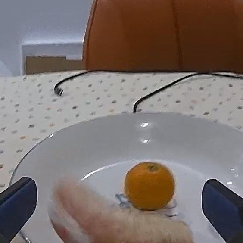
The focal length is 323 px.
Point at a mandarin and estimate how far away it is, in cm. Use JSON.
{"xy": [148, 185], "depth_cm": 23.8}
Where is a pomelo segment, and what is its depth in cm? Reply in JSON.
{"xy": [122, 233], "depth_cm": 11.6}
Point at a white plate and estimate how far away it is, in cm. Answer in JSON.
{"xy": [238, 149], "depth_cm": 27.1}
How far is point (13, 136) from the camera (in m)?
0.370
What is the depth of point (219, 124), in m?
0.297
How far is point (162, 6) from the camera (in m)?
0.716
